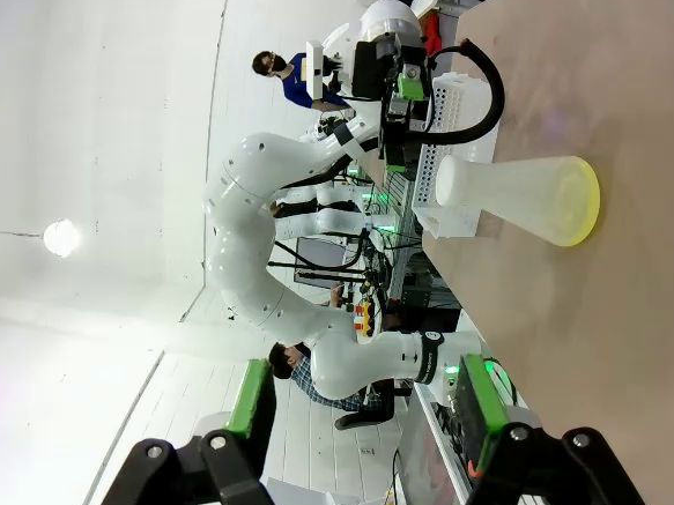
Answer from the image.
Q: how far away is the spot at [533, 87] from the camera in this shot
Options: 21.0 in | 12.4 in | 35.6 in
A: 21.0 in
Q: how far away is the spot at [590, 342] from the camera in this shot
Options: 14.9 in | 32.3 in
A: 14.9 in
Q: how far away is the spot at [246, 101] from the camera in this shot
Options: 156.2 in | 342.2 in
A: 156.2 in
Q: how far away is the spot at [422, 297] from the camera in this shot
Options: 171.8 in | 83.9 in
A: 83.9 in
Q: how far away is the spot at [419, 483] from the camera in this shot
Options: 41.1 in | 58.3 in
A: 41.1 in
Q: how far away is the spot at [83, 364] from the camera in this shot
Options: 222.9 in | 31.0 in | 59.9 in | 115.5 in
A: 115.5 in
